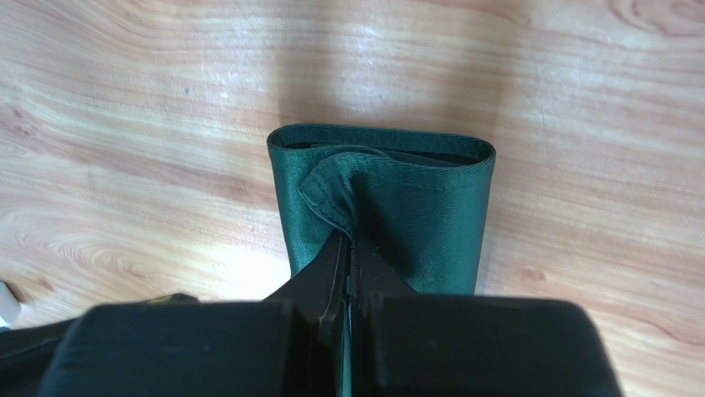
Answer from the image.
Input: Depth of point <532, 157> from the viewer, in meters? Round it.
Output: Around 0.12 meters.
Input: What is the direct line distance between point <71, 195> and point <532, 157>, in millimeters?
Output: Roughly 258 millimeters.
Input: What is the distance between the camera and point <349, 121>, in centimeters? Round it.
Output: 14 centimeters.
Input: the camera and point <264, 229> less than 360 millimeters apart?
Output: yes
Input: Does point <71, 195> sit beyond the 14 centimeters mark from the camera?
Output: yes
